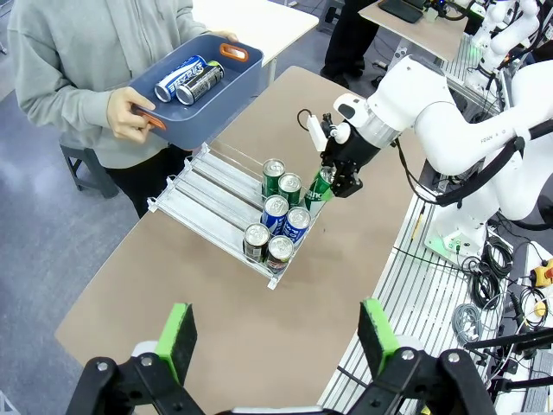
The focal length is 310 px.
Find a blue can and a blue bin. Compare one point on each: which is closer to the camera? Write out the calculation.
Blue can: pixel (298, 218), depth ≈ 64.2 cm
Blue bin: pixel (185, 125), depth ≈ 53.2 cm
Comparison: 53.2 < 64.2
Closer to the camera: blue bin
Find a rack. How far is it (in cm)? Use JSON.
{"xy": [213, 196], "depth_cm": 79.5}
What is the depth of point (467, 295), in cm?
90.1
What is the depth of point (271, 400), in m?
0.587
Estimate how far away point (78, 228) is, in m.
1.591
